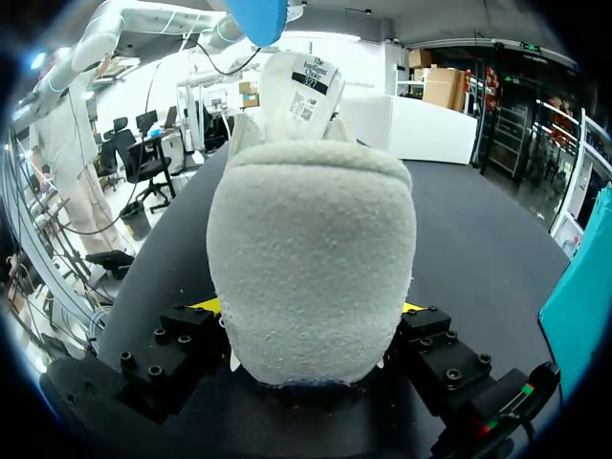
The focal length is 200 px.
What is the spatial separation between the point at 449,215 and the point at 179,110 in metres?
2.326

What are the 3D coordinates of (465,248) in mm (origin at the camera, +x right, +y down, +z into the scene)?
(176, 25, 174)

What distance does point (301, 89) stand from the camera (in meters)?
0.097

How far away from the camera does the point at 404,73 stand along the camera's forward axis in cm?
351.1

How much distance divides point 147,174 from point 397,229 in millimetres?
2245

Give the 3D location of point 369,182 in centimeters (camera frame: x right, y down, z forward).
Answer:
(1.6, -1.2, 5.1)

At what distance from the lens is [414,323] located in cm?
6.7

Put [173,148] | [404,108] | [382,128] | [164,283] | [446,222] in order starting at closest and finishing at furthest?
1. [164,283]
2. [446,222]
3. [404,108]
4. [382,128]
5. [173,148]

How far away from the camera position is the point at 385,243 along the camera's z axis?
5.3cm

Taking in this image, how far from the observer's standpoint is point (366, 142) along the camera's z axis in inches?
18.91

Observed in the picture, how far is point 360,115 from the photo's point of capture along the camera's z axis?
48.3cm

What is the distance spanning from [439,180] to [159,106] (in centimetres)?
507.4

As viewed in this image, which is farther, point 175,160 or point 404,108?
point 175,160

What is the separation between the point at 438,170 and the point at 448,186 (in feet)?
0.291

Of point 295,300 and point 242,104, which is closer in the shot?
point 295,300

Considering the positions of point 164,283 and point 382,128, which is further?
point 382,128

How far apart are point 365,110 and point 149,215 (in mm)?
2161

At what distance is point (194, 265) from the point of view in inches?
6.49

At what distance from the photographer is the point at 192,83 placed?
1.235 meters

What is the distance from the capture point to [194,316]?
0.228 ft

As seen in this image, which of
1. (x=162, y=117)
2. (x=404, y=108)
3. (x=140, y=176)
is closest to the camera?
(x=404, y=108)

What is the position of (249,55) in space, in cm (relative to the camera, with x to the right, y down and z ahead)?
(-40.2, -116.8, 98.3)

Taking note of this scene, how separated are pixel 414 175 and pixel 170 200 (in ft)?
6.886
